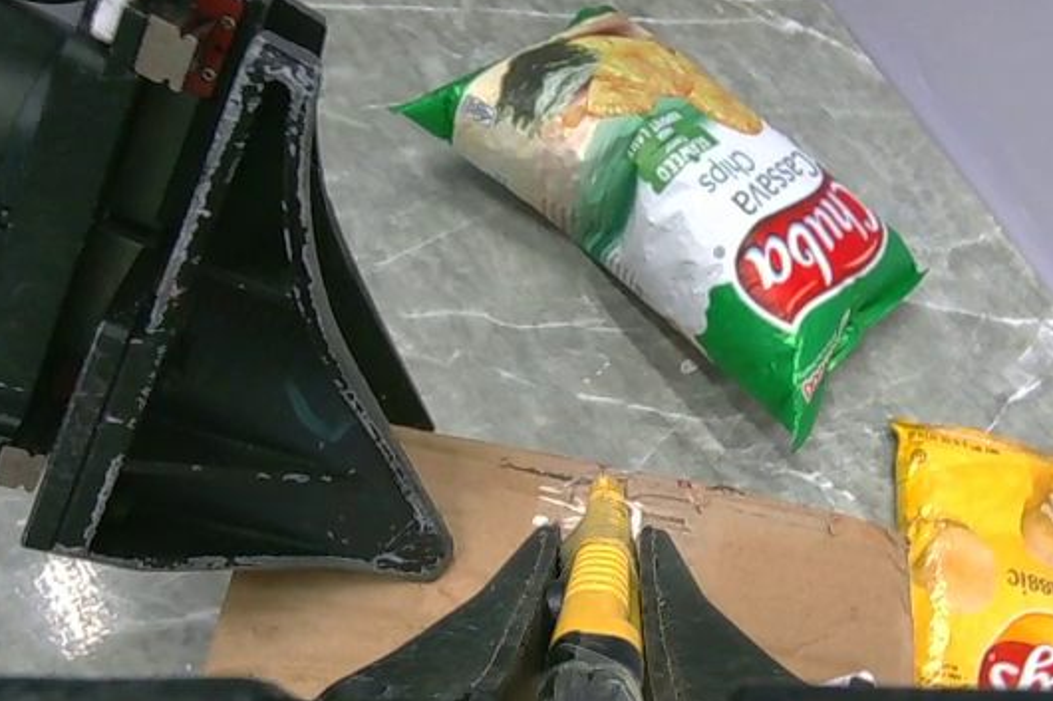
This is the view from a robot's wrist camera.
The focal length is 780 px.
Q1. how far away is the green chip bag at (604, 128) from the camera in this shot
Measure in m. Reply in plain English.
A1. In this image, the depth of the green chip bag at (604, 128) is roughly 0.380 m.

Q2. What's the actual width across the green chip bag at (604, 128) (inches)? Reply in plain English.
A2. The width across the green chip bag at (604, 128) works out to 4.5 in.

